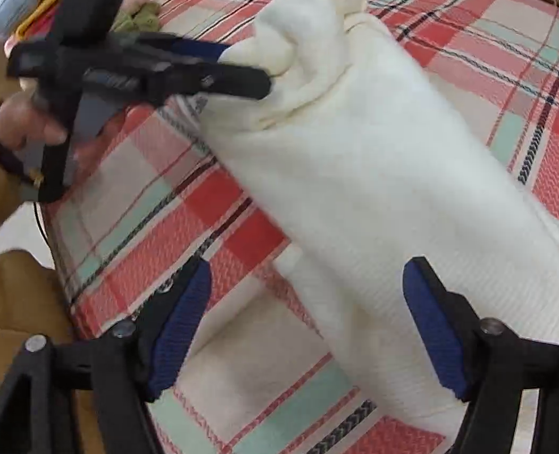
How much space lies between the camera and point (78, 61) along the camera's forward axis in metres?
0.121

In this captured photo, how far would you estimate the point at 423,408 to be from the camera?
12.6 centimetres

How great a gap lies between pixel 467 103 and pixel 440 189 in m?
0.115

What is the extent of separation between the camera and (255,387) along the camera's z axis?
157 mm

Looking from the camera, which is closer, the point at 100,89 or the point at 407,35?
the point at 100,89

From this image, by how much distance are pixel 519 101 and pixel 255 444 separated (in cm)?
29.8

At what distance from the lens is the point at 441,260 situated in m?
0.144

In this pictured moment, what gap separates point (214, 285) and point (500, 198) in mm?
165

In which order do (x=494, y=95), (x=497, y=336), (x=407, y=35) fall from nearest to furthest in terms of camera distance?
1. (x=497, y=336)
2. (x=494, y=95)
3. (x=407, y=35)

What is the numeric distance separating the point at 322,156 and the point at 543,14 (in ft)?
1.310

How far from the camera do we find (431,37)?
264 millimetres

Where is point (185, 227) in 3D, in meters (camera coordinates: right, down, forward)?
(-0.064, 0.002, 0.219)

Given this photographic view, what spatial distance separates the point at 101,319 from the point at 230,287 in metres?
0.101

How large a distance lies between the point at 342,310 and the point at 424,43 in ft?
0.861

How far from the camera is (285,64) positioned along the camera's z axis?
0.188m

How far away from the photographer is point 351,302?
16.2 cm

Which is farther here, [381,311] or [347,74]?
[347,74]

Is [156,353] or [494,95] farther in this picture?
[494,95]

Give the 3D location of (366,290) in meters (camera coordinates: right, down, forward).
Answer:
(0.042, 0.032, 0.156)

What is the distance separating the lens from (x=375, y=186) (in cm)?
16.3

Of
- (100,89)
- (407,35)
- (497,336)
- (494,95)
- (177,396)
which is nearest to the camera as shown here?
(497,336)

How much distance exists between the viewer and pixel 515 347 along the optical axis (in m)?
0.062

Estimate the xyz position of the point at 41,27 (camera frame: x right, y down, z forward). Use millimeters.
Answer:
(-376, -281, 333)
